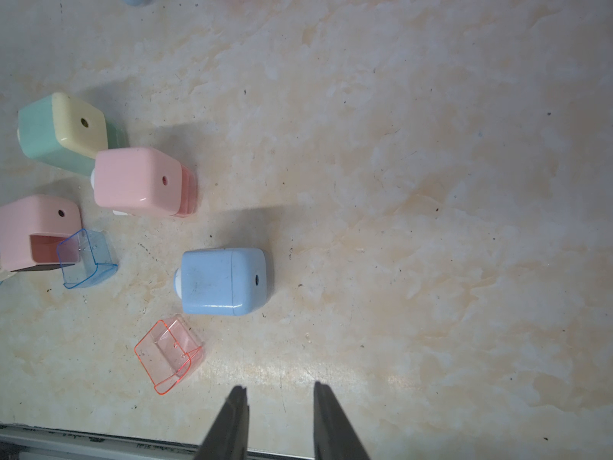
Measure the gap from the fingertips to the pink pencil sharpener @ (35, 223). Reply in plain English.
The pink pencil sharpener @ (35, 223) lies roughly 34.6 centimeters from the fingertips.
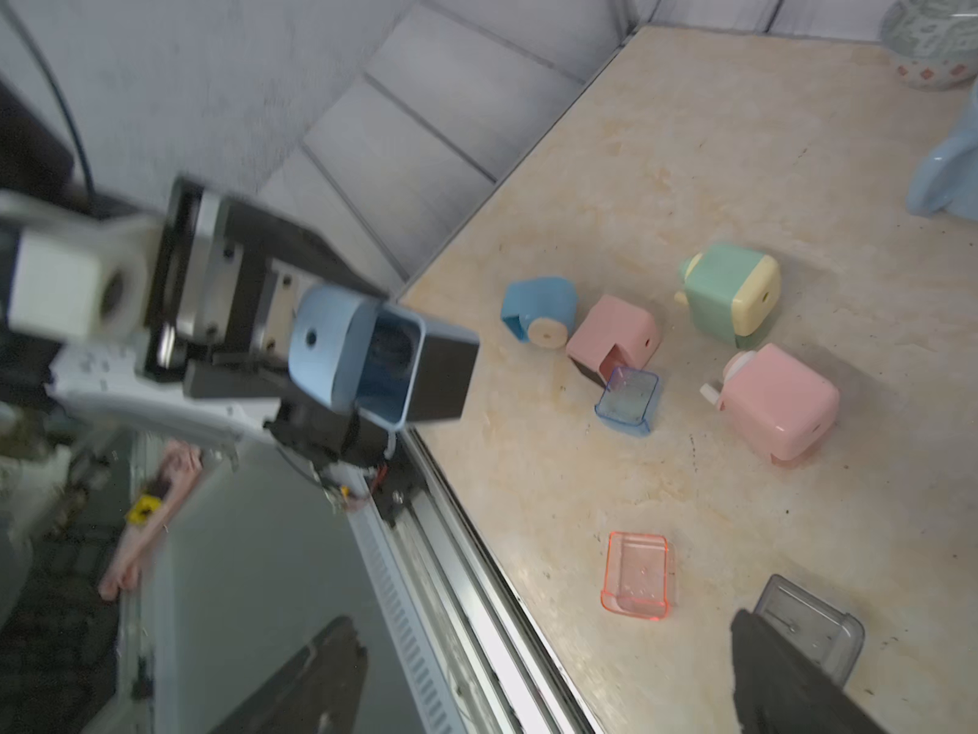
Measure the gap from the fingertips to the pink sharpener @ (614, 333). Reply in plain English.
The pink sharpener @ (614, 333) lies roughly 34.1 centimeters from the fingertips.
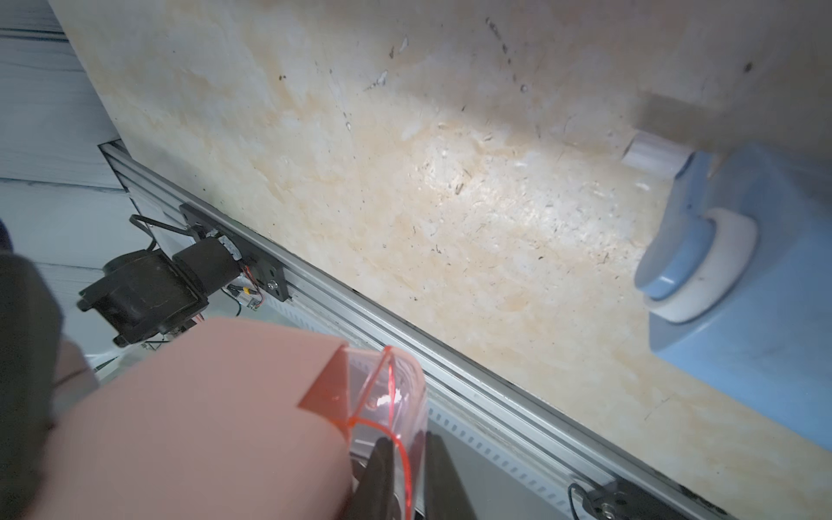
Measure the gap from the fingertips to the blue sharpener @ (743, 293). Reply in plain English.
The blue sharpener @ (743, 293) lies roughly 10.1 centimeters from the fingertips.
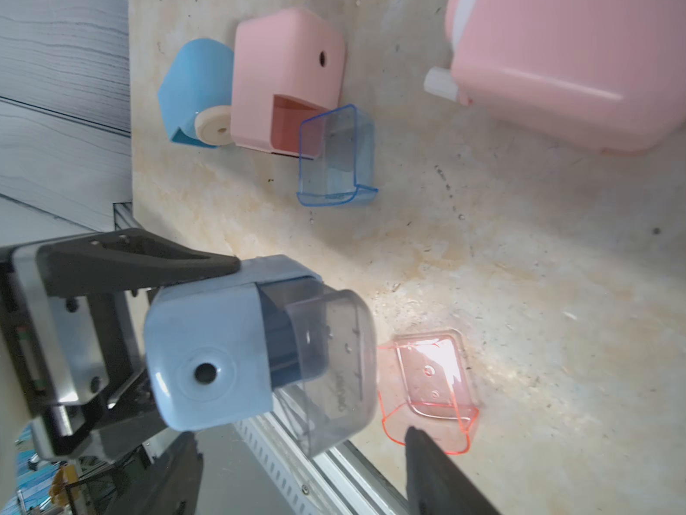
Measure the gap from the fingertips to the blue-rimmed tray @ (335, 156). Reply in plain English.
The blue-rimmed tray @ (335, 156) lies roughly 18.5 centimeters from the fingertips.
